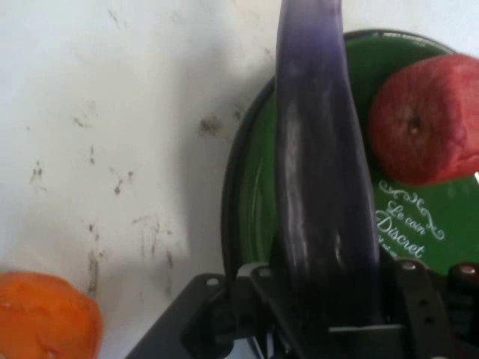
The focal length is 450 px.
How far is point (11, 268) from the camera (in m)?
0.192
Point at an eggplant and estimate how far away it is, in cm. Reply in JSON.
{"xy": [321, 187], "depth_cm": 15.7}
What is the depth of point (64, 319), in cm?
16.1
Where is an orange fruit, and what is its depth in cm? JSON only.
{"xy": [45, 318], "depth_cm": 15.7}
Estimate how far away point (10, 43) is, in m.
0.209
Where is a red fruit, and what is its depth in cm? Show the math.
Location: (423, 119)
Edge pixels: (423, 60), (423, 185)
Span in pixels = 185 - 60 = 125 px
Physical span ≈ 5.9 cm
Depth = focal length × physical span / span in pixels = 450 × 5.9 / 125 = 21.2 cm
